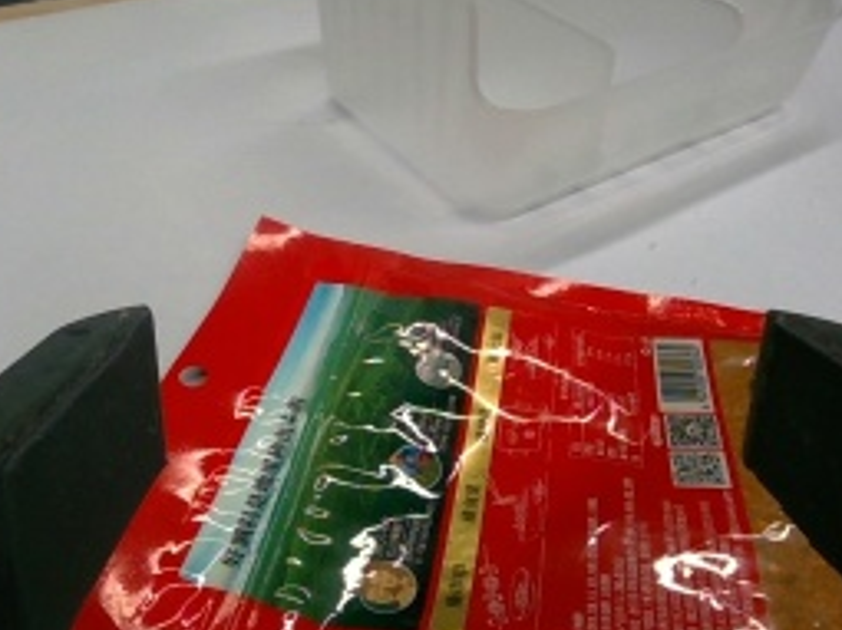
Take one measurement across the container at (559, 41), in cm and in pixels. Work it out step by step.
Physical size ≈ 22.8 cm
Edges: (328, 62), (810, 62)
Apparent size = 810 − 328 = 482 px
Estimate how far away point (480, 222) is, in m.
0.283
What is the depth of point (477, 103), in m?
0.243
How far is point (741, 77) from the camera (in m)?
0.314
